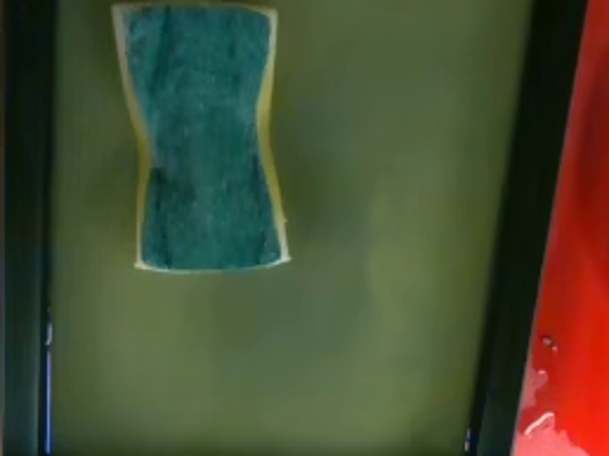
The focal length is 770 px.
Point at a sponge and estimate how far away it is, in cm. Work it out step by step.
Location: (192, 46)
Edges: (193, 3), (207, 269)
Size in pixels = sqrt((207 - 193)**2 + (269 - 3)**2) = 266 px
True size ~ 8.9 cm
Distance from the camera = focal length * true size / size in pixels = 770 * 8.9 / 266 = 25.8 cm
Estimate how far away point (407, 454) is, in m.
0.337
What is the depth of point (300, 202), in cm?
30.0
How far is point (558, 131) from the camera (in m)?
0.284
